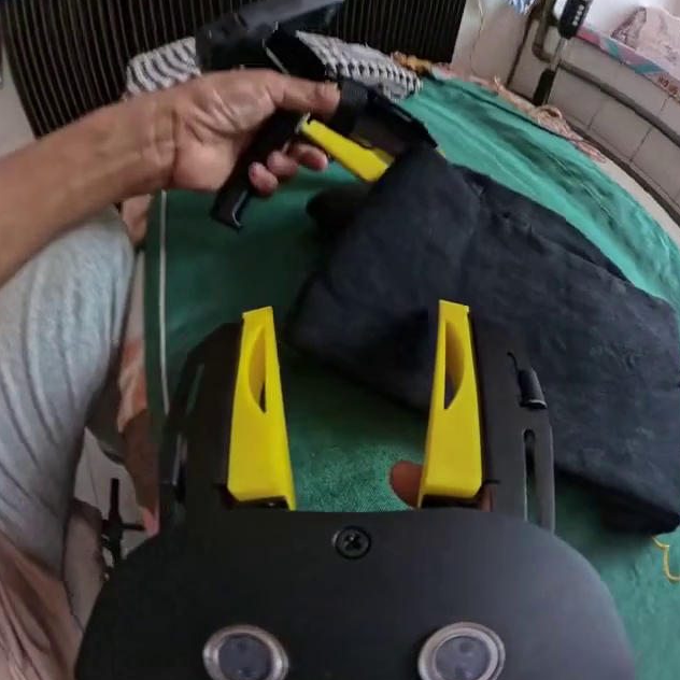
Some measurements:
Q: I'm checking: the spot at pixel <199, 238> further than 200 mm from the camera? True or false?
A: True.
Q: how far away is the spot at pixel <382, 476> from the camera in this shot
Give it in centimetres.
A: Maybe 18.0 cm.
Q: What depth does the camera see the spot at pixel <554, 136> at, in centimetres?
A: Around 47.9 cm.
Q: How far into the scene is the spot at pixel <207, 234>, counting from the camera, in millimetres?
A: The camera is 269 mm from the spot at pixel <207, 234>.
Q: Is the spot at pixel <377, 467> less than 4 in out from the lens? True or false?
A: False.
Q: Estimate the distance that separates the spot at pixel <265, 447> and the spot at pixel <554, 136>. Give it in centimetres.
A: I get 80.9 cm.
